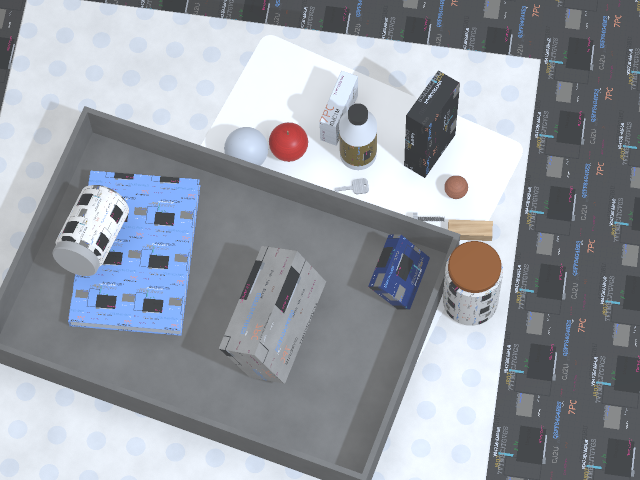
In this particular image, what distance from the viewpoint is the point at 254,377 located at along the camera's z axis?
126.81 inches

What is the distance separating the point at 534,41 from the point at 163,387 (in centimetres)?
150.4

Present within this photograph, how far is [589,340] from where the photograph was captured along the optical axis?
4.19 m

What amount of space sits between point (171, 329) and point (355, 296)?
0.28 metres

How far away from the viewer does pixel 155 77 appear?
3422 mm

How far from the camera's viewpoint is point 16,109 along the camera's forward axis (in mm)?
3406

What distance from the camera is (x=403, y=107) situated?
339.4 centimetres

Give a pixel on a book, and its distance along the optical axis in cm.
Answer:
(142, 258), 328.1 cm

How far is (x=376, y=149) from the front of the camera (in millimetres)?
3339

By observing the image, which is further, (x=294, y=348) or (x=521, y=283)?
(x=521, y=283)

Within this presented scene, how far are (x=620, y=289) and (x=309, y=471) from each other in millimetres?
1244

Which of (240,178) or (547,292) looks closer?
(240,178)

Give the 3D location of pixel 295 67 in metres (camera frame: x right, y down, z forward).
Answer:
(-0.038, -0.268, 3.424)

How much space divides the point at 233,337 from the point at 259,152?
31.4cm

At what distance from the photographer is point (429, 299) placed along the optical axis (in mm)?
3194

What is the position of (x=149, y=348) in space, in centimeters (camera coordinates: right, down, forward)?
(-25.1, 16.0, 325.0)

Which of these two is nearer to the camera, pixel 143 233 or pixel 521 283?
pixel 143 233

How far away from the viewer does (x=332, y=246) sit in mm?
3306

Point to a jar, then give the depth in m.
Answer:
[90,230], 3.207 m
